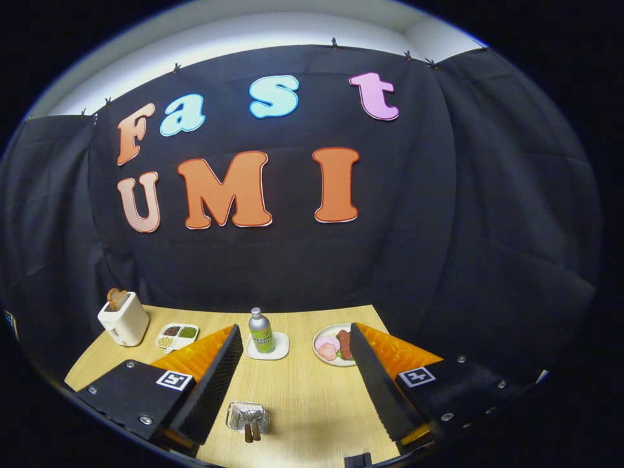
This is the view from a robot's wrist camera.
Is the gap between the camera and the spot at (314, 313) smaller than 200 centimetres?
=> yep
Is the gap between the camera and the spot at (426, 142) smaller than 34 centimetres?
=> nope
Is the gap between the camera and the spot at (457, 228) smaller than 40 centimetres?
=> nope
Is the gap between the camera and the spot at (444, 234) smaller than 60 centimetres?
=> nope
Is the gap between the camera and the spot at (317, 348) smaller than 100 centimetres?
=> yep
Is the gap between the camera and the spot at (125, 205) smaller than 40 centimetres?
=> nope
